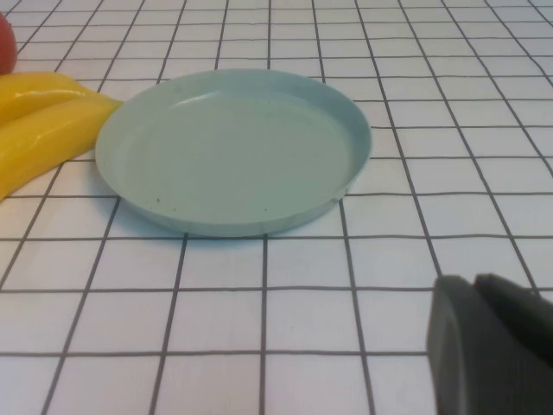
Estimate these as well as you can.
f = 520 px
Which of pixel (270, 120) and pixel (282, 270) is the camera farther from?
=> pixel (270, 120)
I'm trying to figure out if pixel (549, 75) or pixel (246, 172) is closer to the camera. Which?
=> pixel (246, 172)
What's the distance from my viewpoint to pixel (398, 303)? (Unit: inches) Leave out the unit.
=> 11.3
